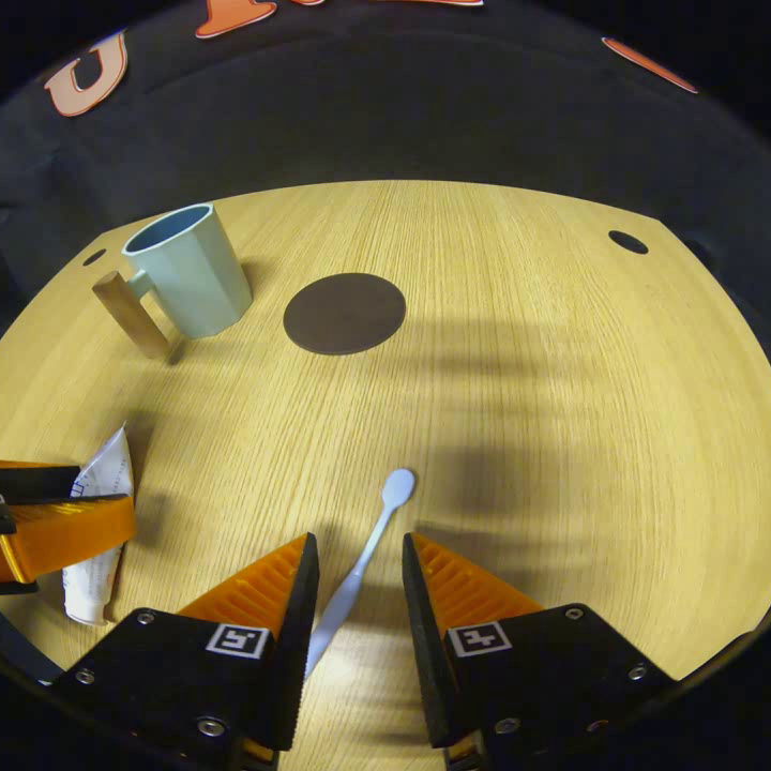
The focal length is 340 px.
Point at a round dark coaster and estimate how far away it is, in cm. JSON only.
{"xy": [344, 314], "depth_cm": 26.1}
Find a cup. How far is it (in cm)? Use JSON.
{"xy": [182, 258], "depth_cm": 20.1}
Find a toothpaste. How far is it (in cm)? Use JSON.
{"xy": [106, 474], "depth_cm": 17.2}
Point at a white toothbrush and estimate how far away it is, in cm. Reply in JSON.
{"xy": [401, 480], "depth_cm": 17.5}
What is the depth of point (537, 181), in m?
0.35
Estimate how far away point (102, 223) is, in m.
0.53
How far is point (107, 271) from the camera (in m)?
0.41
